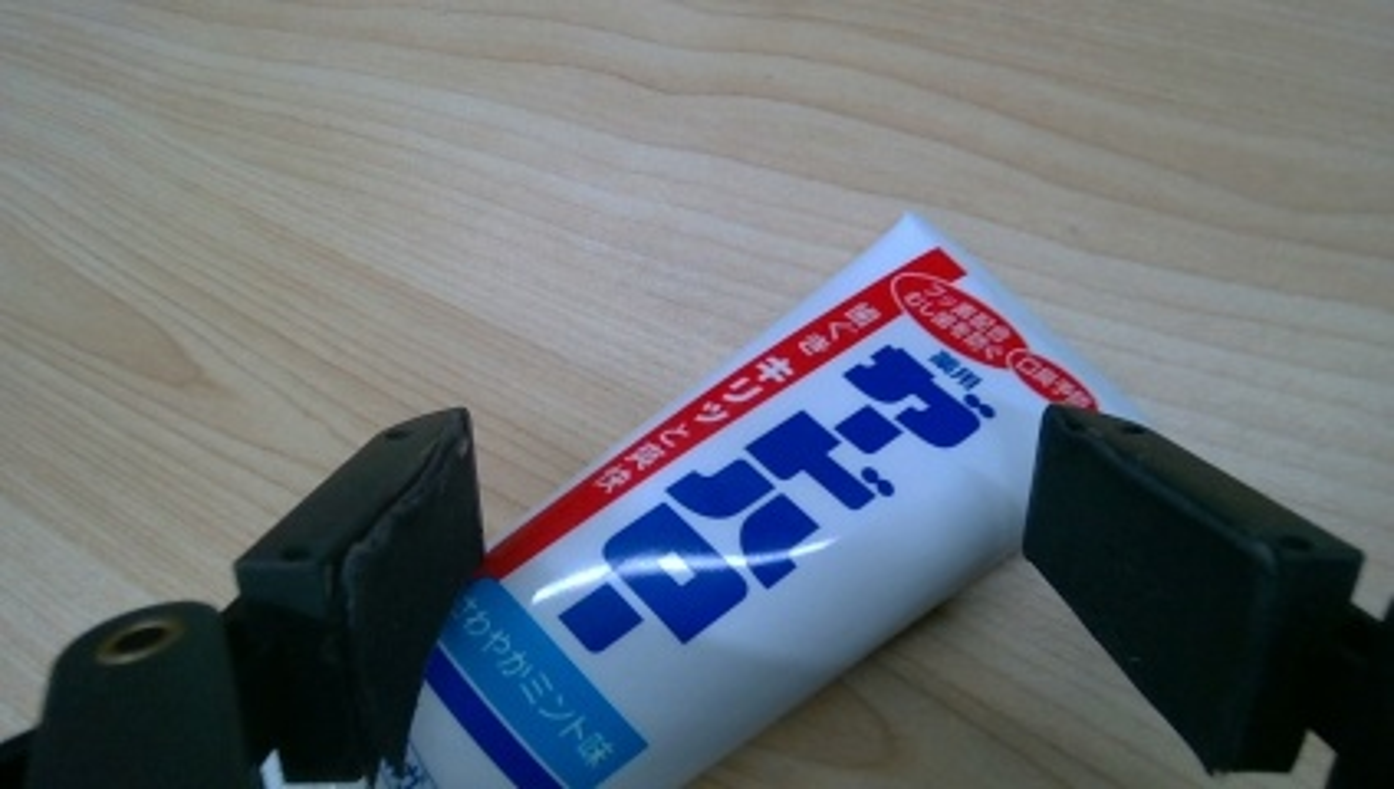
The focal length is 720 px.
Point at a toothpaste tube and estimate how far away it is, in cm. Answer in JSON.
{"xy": [807, 504], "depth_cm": 10.6}
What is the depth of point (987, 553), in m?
0.113
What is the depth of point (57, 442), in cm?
15.3
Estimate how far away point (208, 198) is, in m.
0.174
